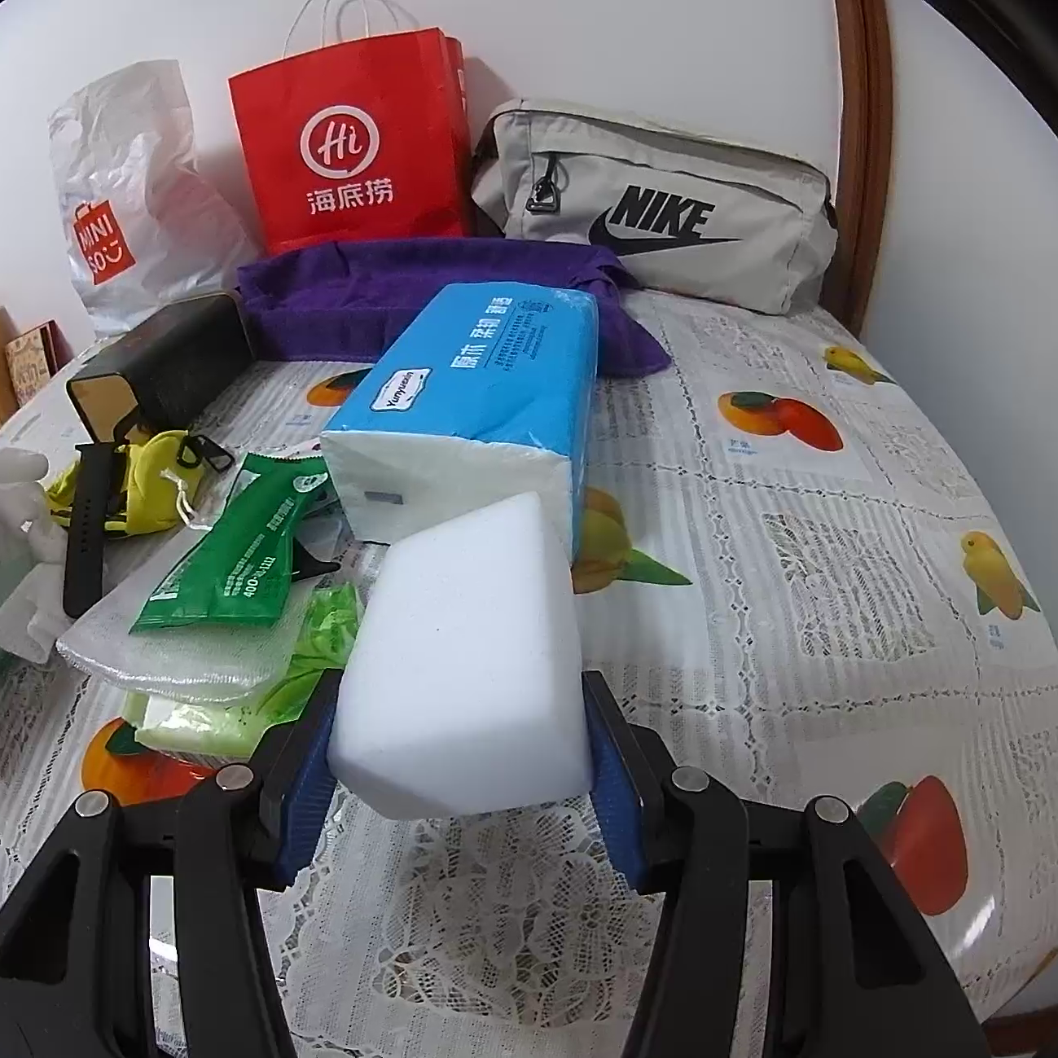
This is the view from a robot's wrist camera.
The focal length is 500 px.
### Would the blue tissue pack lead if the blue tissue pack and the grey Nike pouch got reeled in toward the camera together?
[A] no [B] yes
[B]

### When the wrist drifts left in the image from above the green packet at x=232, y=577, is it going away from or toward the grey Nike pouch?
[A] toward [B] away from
[B]

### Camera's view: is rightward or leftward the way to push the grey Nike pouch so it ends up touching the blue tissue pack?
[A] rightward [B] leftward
[B]

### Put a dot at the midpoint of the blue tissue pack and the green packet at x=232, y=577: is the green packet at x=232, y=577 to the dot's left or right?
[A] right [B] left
[B]

